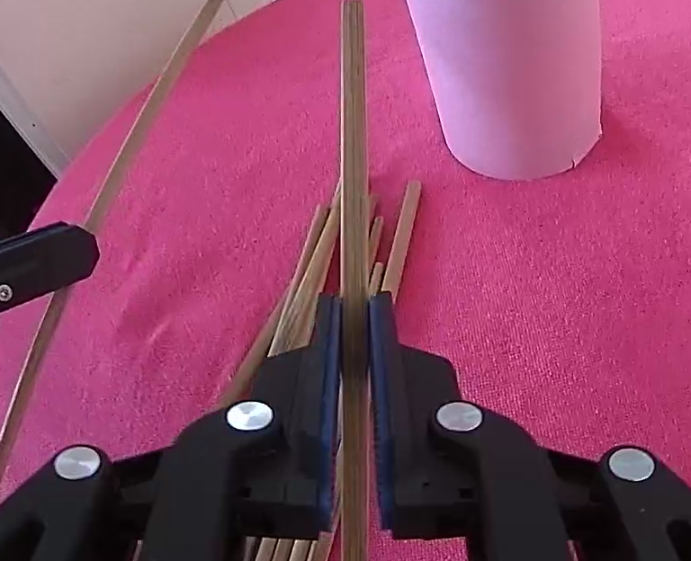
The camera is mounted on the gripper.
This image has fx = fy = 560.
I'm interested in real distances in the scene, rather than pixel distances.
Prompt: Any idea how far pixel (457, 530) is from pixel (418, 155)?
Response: Estimated: 0.217 metres.

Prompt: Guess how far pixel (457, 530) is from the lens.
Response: 0.077 metres from the camera.

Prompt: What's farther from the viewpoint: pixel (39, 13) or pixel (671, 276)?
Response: The more distant is pixel (39, 13).

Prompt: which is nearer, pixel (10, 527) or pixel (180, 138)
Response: pixel (10, 527)

